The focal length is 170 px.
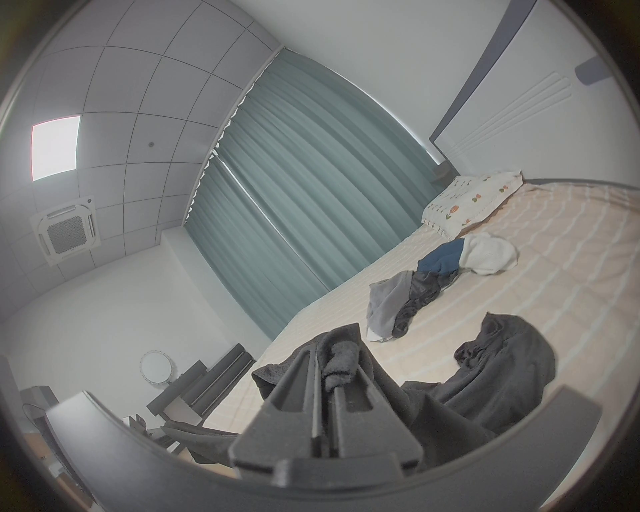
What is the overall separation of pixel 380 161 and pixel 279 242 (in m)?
1.422

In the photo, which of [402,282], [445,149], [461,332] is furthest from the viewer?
[445,149]

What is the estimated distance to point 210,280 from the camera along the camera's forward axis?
2642 millimetres

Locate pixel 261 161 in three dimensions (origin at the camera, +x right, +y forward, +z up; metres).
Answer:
(-0.683, 1.815, 1.105)

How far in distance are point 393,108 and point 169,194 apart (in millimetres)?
3029

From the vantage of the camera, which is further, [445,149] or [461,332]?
[445,149]

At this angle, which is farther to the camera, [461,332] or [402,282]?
[402,282]

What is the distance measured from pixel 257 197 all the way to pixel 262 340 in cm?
227.7

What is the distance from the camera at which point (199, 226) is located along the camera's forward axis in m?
2.608

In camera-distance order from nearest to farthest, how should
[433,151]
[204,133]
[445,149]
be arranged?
[445,149] < [433,151] < [204,133]

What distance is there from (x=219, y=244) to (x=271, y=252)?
3.385ft

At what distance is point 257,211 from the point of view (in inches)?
80.76

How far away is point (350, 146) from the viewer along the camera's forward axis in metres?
1.448

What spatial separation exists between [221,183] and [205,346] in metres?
2.525

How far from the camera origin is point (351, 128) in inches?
54.57

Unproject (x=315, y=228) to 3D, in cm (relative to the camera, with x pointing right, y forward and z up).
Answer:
(-3.8, 184.7, 29.4)

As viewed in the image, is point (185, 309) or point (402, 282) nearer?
point (402, 282)

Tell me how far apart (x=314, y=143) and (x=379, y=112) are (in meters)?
0.692

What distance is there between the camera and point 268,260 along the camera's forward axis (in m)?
2.229

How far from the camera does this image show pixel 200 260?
8.879ft

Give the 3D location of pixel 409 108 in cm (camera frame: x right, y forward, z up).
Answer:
(61.7, 87.4, 101.4)

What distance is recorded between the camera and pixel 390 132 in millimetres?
1282

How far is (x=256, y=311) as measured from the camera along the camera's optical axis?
105.36 inches
